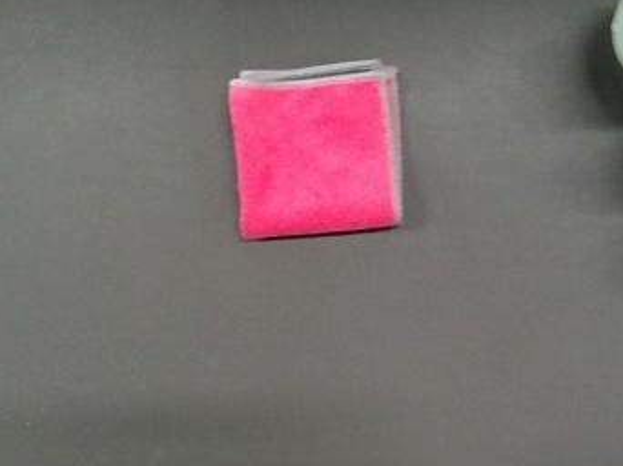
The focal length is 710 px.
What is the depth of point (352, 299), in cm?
55.7
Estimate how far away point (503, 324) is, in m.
0.555
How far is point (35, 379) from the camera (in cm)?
58.0
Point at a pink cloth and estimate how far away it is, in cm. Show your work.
Position in the image: (317, 130)
Endpoints: (311, 70), (324, 233)
Size in the image = √((324 - 311)² + (233 - 70)²) = 164 px
Physical size ≈ 12.1 cm
Distance from the camera = focal length × physical size / size in the image = 710 × 12.1 / 164 = 52.4 cm
